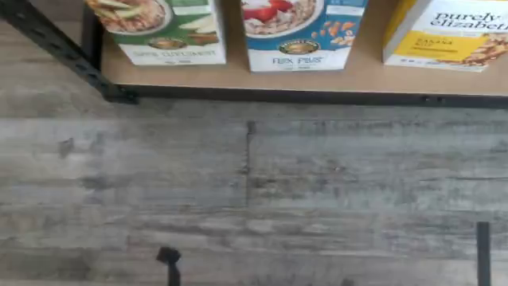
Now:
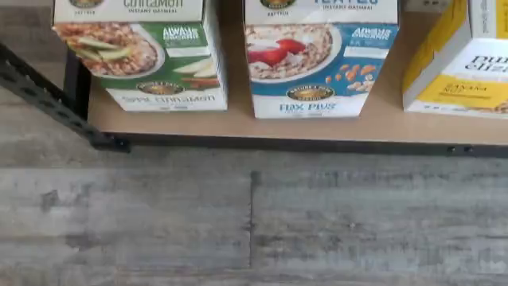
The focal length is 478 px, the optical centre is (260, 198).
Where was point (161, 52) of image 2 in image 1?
[168, 11]
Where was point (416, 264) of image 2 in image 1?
[392, 203]
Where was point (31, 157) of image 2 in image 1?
[48, 108]
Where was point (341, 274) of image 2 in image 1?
[326, 212]
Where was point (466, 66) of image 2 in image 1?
[431, 22]
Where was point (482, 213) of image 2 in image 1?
[453, 158]
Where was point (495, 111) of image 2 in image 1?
[463, 64]
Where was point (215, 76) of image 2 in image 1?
[215, 32]
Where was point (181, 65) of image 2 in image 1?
[186, 22]
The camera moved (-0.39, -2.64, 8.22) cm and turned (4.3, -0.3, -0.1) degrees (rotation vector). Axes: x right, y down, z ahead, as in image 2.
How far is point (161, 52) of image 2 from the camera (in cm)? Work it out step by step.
Match in image 1: (168, 11)
Lens distortion: small
Corrected for the turn = (168, 11) rotated by (-4.3, 0.3, 0.1) degrees = (173, 51)
Disparity in x = 173 - 161 = 12 px
Pixels from centre = 173 - 260 = -87 px
Depth = (focal length × move right - pixels from centre × move ahead) / disparity = (478 × (-0.39) - (-87) × 8.22) / 12 = (-186.42 - (-715.14)) / 12 = 528.72 / 12 = 44.1 cm
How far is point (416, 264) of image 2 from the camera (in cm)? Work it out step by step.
Match in image 1: (392, 203)
Lens distortion: small
Corrected for the turn = (392, 203) rotated by (-4.3, 0.3, 0.1) degrees = (395, 239)
Disparity in y = 239 - 264 = -25 px
Pixels from centre = 239 - 198 = 41 px
Depth = (focal length × move down - pixels from centre × move ahead) / disparity = (478 × (-2.64) - 41 × 8.22) / (-25) = (-1261.92 - 337.02) / (-25) = -1598.94 / (-25) = 64.0 cm
